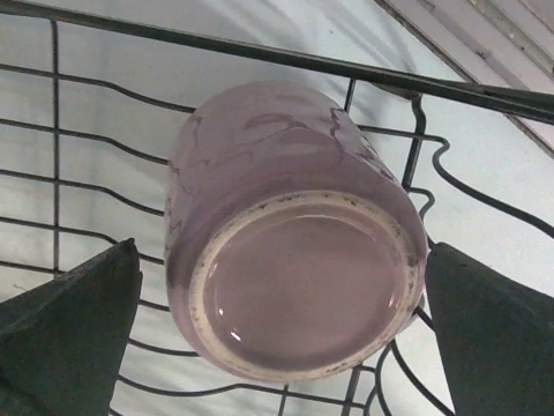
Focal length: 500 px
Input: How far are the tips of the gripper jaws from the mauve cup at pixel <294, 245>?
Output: 6 millimetres
